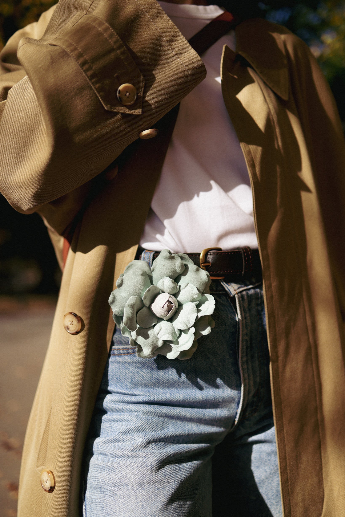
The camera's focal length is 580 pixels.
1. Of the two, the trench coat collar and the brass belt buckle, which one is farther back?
trench coat collar
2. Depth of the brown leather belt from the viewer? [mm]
683
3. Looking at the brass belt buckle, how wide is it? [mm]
29
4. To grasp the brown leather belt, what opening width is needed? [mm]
34
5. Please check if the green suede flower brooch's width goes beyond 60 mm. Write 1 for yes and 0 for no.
1
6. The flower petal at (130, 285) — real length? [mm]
66
